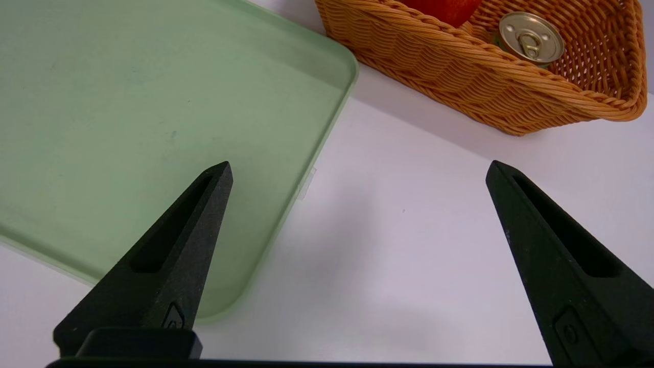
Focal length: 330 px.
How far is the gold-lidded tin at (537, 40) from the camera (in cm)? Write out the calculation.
Physical size: about 6.7 cm
Opposite edges: (499, 24), (563, 52)
Size in pixels = sqrt((563 - 499)^2 + (52 - 24)^2) = 70 px
Depth = focal length * physical size / size in pixels = 330 * 6.7 / 70 = 31.6 cm
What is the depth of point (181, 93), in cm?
27.3
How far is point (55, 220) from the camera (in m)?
0.214
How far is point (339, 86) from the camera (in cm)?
31.0
